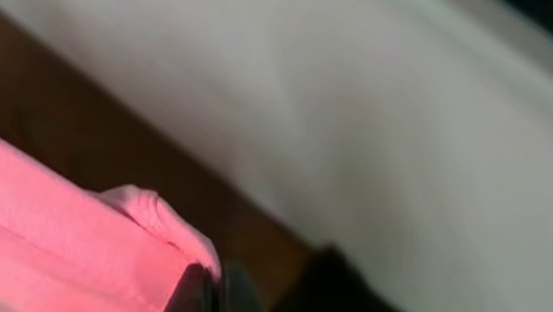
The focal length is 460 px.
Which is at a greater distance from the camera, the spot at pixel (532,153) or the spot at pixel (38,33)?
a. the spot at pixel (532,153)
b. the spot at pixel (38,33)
b.

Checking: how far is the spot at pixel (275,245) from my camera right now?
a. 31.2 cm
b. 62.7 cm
b.

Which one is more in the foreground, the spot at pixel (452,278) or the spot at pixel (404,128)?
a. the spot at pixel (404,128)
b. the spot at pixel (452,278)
a.

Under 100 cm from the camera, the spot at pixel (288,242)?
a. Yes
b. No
a.

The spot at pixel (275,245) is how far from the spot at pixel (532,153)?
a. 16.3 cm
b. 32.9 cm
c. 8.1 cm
b.

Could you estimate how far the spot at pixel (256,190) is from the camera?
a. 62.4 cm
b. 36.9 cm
a.

